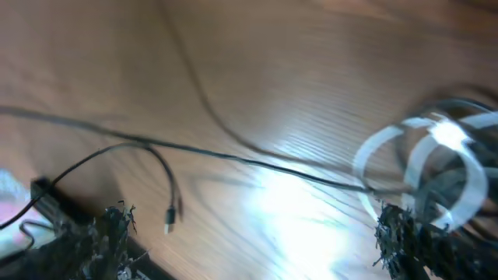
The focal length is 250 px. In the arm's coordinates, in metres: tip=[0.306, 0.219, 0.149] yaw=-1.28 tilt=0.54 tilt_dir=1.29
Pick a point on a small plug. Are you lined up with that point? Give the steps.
Small plug: pixel (172, 211)
Going straight down, the gripper lands at: (324, 154)
Error right in the image ≈ -0.194 m
Error up in the image ≈ -0.098 m
Image right, in the arm's axes = (cos(yaw), sin(yaw)) = (cos(-1.28), sin(-1.28)) = (0.287, -0.958)
Image up, in the arm's axes = (-sin(yaw), cos(yaw)) = (0.958, 0.287)
Move = error right · image right + error up · image up = -0.194 · (0.287, -0.958) + (-0.098) · (0.958, 0.287) = (-0.150, 0.158) m
Goal = tip + move = (0.306, 0.219) + (-0.150, 0.158) = (0.156, 0.377) m
Length of the move = √((-0.150)² + 0.158²) = 0.218 m
Lined up (within 0.02 m)? 0.218 ≥ 0.02, so no
